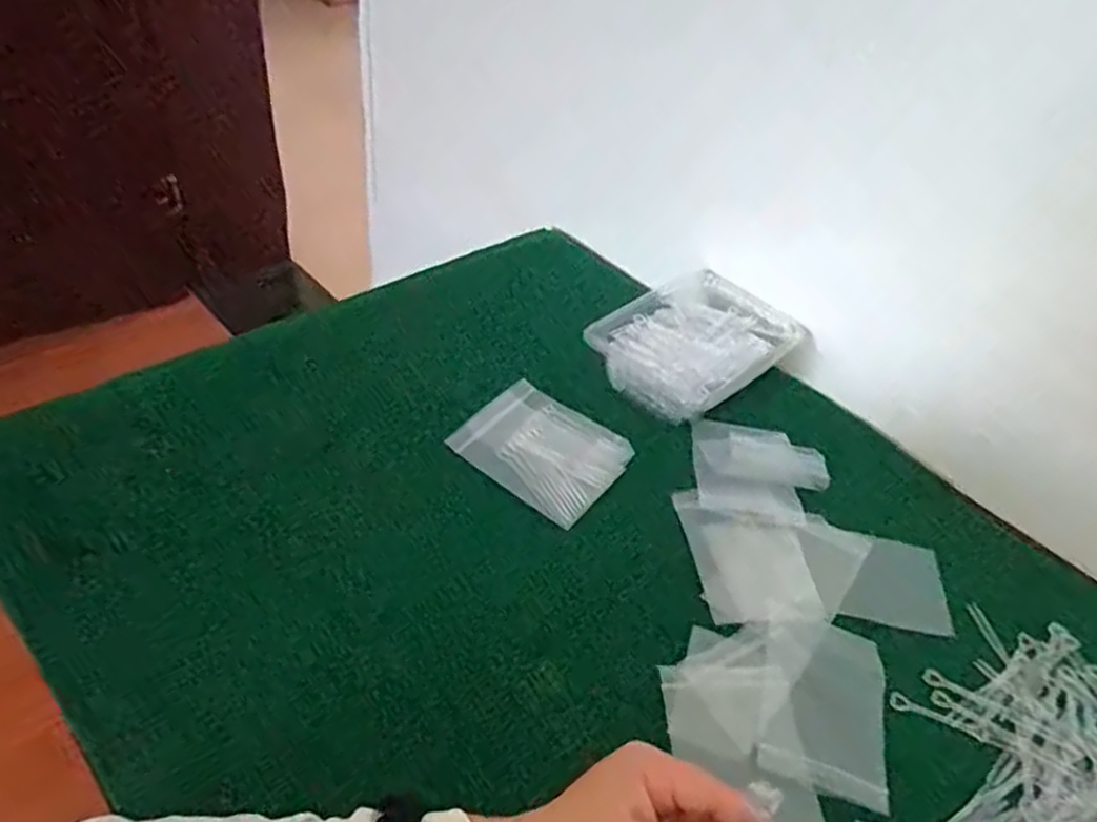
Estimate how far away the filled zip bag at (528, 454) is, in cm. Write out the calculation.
Opposite edges: (484, 406), (605, 492)
Real size ≈ 11.9 cm
Size in pixels = √((605 − 484)² + (492 − 406)²) = 148 px
Focal length ≈ 770 px
Depth = focal length × real size ÷ size in pixels = 770 × 11.9 ÷ 148 = 61.9 cm
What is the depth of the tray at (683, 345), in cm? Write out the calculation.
Opposite edges: (615, 388), (762, 300)
Real size ≈ 15.5 cm
Size in pixels = √((762 − 615)² + (388 − 300)²) = 171 px
Depth = focal length × real size ÷ size in pixels = 770 × 15.5 ÷ 171 = 69.8 cm
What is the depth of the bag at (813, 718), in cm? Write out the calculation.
Opposite edges: (824, 622), (825, 795)
Real size ≈ 10.9 cm
Size in pixels = √((825 − 824)² + (795 − 622)²) = 173 px
Depth = focal length × real size ÷ size in pixels = 770 × 10.9 ÷ 173 = 48.5 cm
